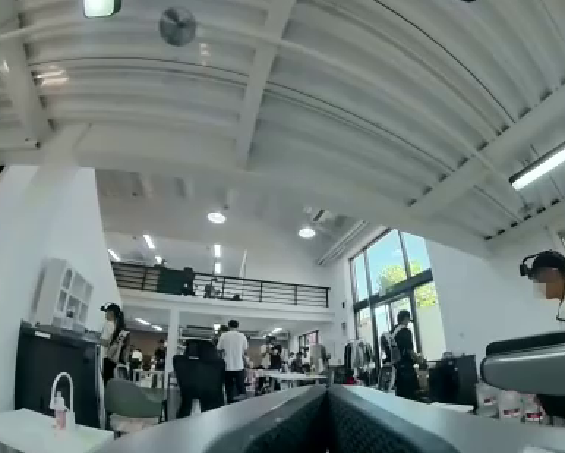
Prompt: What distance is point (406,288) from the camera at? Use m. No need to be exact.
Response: 4.52 meters from the camera.

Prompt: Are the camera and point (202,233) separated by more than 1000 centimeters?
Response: No

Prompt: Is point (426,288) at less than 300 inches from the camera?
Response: Yes

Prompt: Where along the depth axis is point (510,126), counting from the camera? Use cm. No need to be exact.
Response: 119 centimeters.

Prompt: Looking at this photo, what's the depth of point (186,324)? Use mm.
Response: Somewhere near 6801 millimeters.

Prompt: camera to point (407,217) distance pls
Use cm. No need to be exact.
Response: It's roughly 214 centimeters from the lens.

